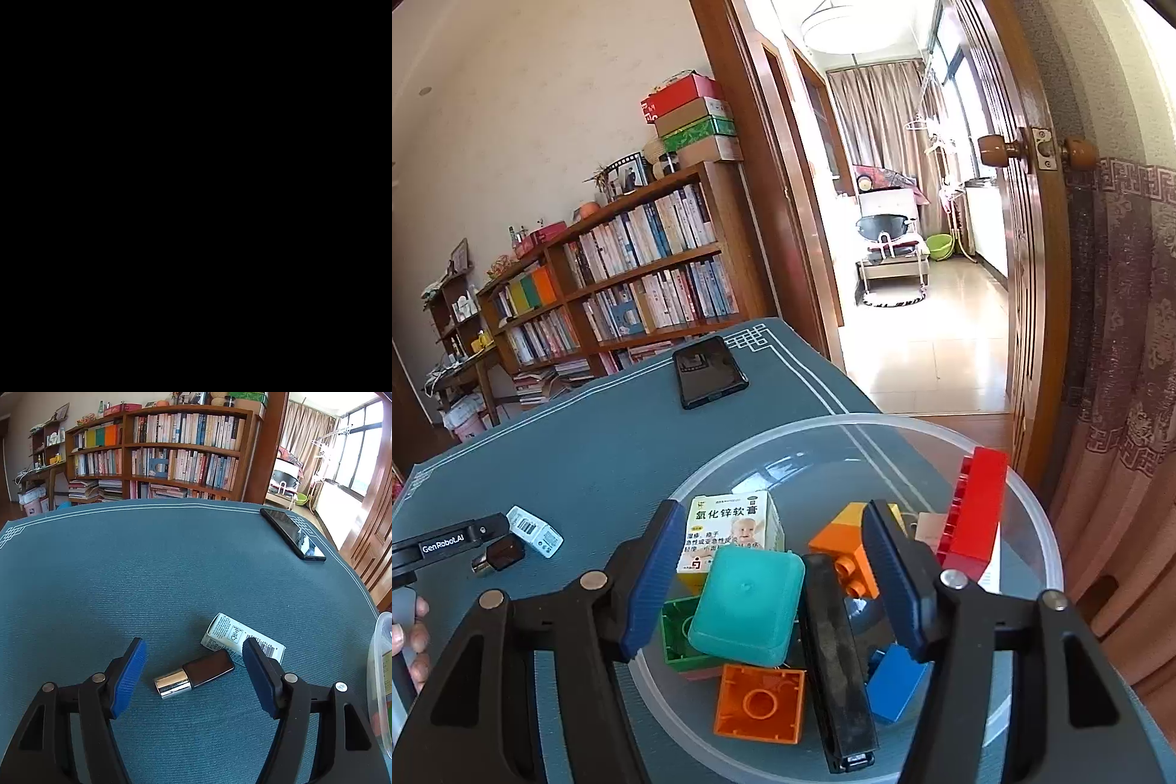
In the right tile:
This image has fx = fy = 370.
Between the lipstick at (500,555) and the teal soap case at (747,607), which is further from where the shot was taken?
lipstick
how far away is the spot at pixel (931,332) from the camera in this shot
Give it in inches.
90.0
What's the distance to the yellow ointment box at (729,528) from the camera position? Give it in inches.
6.9
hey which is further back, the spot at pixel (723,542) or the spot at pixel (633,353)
spot at pixel (633,353)
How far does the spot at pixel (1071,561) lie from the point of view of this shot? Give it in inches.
21.4
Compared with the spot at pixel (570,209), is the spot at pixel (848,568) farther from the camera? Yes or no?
No.
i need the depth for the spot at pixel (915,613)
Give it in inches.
2.6
